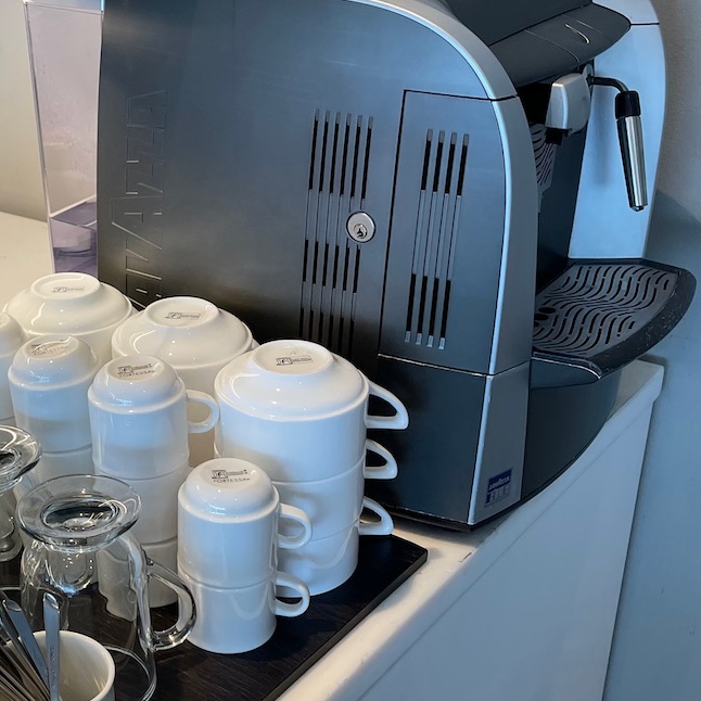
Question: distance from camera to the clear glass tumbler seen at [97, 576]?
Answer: about 90.5 centimeters

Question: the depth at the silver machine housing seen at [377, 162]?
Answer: about 92.9 centimeters

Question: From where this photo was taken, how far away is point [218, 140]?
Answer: about 99.1 centimeters

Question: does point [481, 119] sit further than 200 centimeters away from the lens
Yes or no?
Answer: no

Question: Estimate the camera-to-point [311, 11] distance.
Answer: about 92.6 centimeters

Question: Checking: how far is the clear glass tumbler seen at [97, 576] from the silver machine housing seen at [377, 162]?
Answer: about 28.2 centimeters

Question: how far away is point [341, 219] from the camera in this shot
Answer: about 95.8 centimeters

